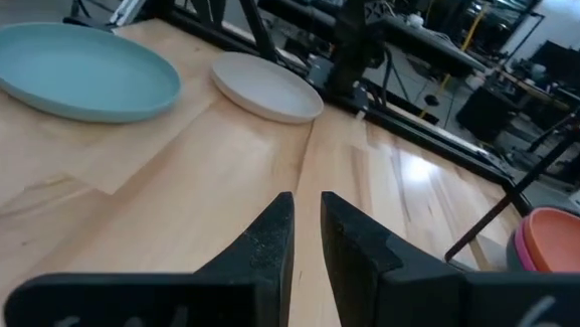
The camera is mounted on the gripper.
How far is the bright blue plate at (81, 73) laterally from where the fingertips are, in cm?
My estimate is 22.7 cm to the left.
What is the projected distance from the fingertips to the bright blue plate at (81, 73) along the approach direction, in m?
Close to 0.262 m.
